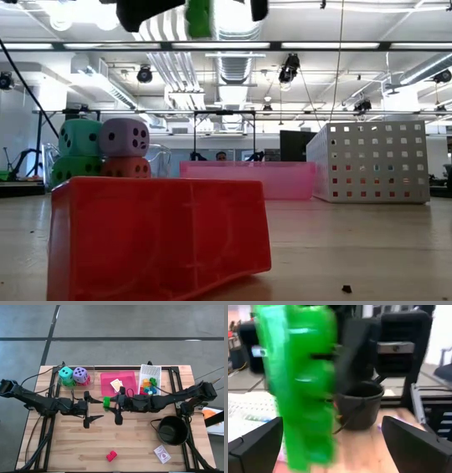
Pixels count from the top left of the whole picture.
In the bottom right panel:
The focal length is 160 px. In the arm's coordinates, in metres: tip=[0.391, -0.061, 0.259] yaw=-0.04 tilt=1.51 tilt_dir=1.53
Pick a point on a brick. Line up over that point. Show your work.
Brick: pixel (304, 389)
Going straight down, the gripper lands at: (334, 422)
Gap right in the image ≈ -0.018 m
Gap up in the image ≈ 0.002 m
Image right, in the arm's axes = (cos(yaw), sin(yaw)) = (cos(-0.04), sin(-0.04)) = (0.999, -0.040)
Image up, in the arm's axes = (-sin(yaw), cos(yaw)) = (0.040, 0.999)
Move = gap right × image right + gap up × image up = -0.018 × (0.999, -0.040) + 0.002 × (0.040, 0.999) = (-0.018, 0.003) m
Target = tip + move = (0.391, -0.061) + (-0.018, 0.003) = (0.373, -0.058) m
Length of the move = √((-0.018)² + 0.003²) = 0.018 m
Already lined up (within 0.02 m)? 0.018 < 0.02, so yes
